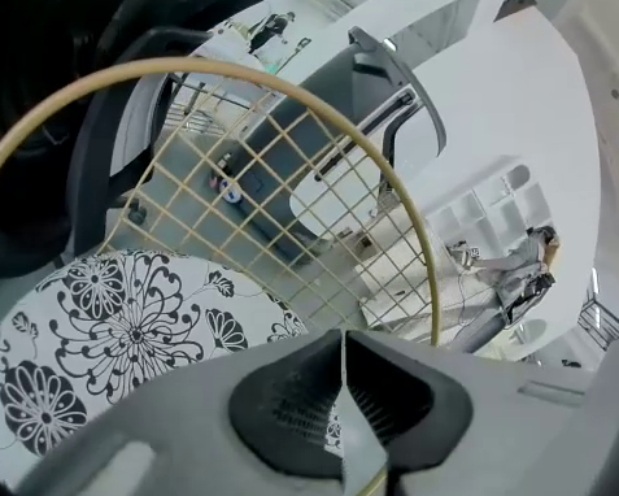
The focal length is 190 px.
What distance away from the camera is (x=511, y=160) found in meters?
1.129

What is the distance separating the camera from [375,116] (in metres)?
0.643

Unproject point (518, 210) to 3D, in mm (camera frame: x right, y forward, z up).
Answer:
(1868, 1163, 317)

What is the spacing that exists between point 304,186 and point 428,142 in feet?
1.910

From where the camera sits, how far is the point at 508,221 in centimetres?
124.3

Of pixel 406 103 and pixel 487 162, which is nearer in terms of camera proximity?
pixel 406 103

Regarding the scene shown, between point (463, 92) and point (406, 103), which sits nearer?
point (406, 103)

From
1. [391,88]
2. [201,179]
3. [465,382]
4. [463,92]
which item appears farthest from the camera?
[463,92]

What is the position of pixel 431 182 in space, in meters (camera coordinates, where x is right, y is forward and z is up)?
(1.145, 1.575, 0.623)

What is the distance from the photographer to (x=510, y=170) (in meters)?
1.126

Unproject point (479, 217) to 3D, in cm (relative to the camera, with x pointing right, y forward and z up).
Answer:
(149.6, 134.0, 26.0)

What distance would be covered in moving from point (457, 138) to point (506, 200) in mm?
746

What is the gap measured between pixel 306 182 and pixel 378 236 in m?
1.313

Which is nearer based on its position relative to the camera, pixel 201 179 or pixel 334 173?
pixel 334 173

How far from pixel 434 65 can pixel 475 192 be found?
138.7 cm

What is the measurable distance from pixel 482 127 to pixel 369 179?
5.324 ft

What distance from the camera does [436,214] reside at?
151.7cm

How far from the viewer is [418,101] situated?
576 mm

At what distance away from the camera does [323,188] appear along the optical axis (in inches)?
33.16

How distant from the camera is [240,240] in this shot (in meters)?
0.972

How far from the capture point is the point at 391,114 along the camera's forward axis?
62.8 cm

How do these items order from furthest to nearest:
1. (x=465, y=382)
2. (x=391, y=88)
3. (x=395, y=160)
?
(x=395, y=160)
(x=391, y=88)
(x=465, y=382)

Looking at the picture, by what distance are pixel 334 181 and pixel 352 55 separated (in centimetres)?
52.9
